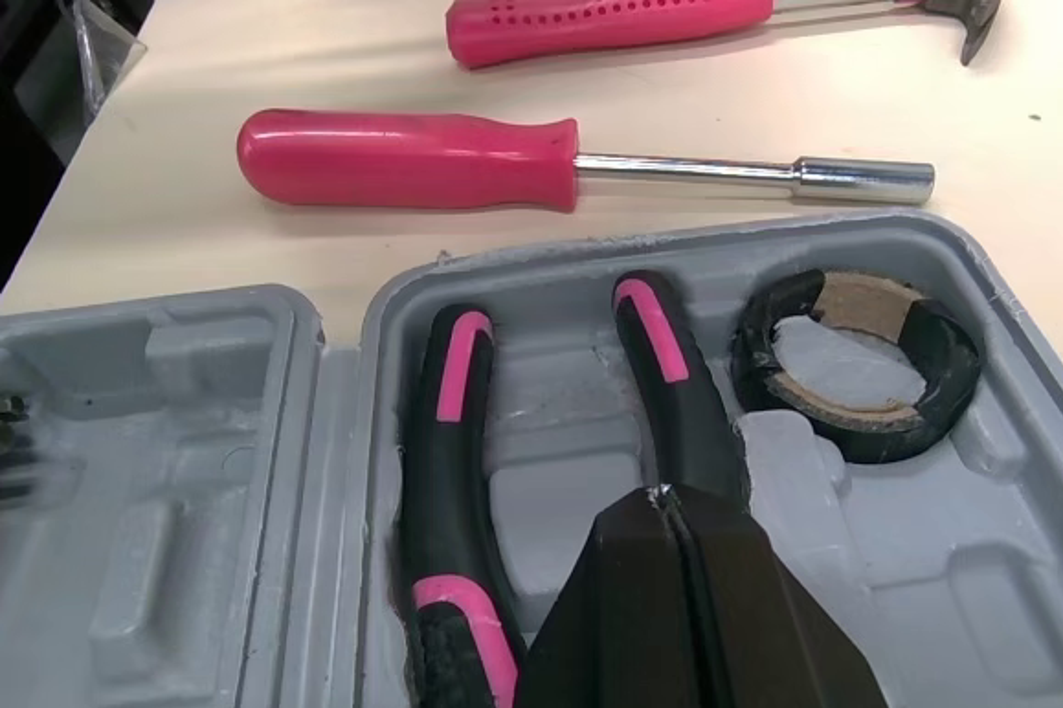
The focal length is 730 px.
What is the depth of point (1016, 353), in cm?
13.0
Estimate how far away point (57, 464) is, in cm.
14.4
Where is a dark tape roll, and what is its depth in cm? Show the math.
Pixel: (878, 307)
Opposite edges: (746, 308), (958, 414)
Size in pixels = √((958 - 746)² + (414 - 308)²) = 237 px
True size ≈ 4.3 cm
Distance from the camera = focal length × true size / size in pixels = 730 × 4.3 / 237 = 13.2 cm
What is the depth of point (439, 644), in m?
0.104
